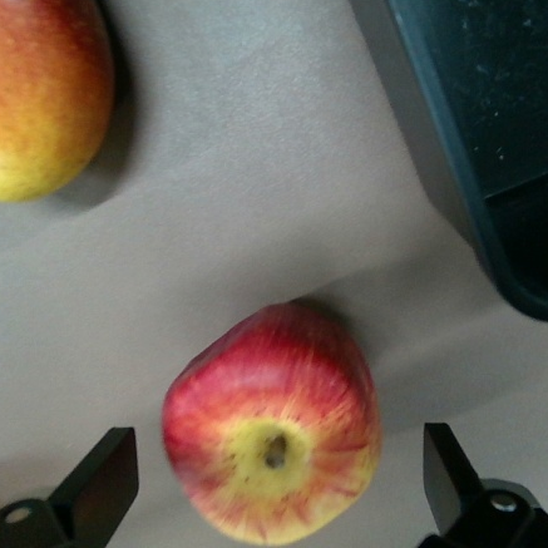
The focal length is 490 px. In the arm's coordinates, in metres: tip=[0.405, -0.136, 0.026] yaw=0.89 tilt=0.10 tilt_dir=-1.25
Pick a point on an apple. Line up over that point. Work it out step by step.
Apple: at (271, 442)
Spot straight below the gripper: (283, 436)
Error right in the image ≈ 0.000 m
Error up in the image ≈ 0.011 m
Image right, in the arm's axes = (cos(yaw), sin(yaw)) = (cos(0.89), sin(0.89)) = (0.629, 0.777)
Image up, in the arm's axes = (-sin(yaw), cos(yaw)) = (-0.777, 0.629)
Move = error right · image right + error up · image up = 0.000 · (0.629, 0.777) + 0.011 · (-0.777, 0.629) = (-0.009, 0.007) m
Target = tip + move = (0.405, -0.136) + (-0.009, 0.007) = (0.396, -0.129) m
Length of the move = √((-0.009)² + 0.007²) = 0.011 m
Lined up before moving (within 0.02 m)? 0.011 < 0.02, so yes
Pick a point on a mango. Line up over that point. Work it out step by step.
Mango: at (9, 67)
Spot straight below the gripper: (283, 436)
Error right in the image ≈ -0.072 m
Error up in the image ≈ 0.119 m
Image right, in the arm's axes = (cos(yaw), sin(yaw)) = (cos(0.89), sin(0.89)) = (0.629, 0.777)
Image up, in the arm's axes = (-sin(yaw), cos(yaw)) = (-0.777, 0.629)
Move = error right · image right + error up · image up = -0.072 · (0.629, 0.777) + 0.119 · (-0.777, 0.629) = (-0.138, 0.019) m
Target = tip + move = (0.405, -0.136) + (-0.138, 0.019) = (0.267, -0.117) m
Length of the move = √((-0.138)² + 0.019²) = 0.139 m
Lined up before moving (within 0.02 m)? 0.139 ≥ 0.02, so no
